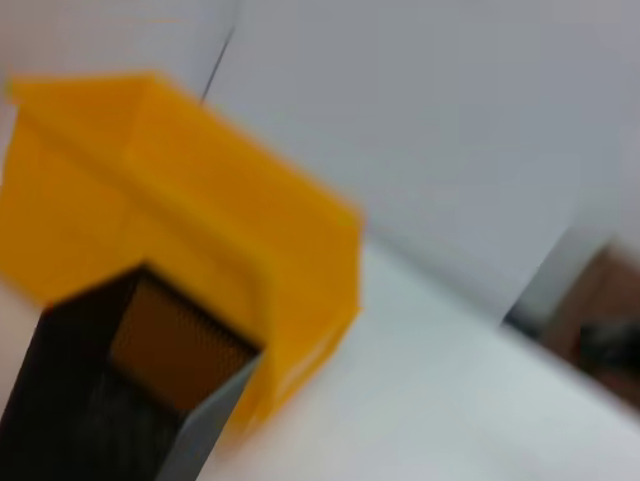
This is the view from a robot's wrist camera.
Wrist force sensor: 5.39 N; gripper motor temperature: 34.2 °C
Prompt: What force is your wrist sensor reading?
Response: My wrist force sensor reads 5.39 N.

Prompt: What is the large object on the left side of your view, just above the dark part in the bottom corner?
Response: It is a yellow-orange open container, like a bin.

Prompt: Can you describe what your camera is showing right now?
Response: I see a blurry, tilted view of a yellow-orange open container on a white surface, with a pale grey wall behind it, a dark gripper part at the lower left and something brown at the right edge.

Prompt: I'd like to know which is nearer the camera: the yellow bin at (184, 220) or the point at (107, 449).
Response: the point at (107, 449)

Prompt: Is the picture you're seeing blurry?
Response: Yes, much of the picture is blurry.

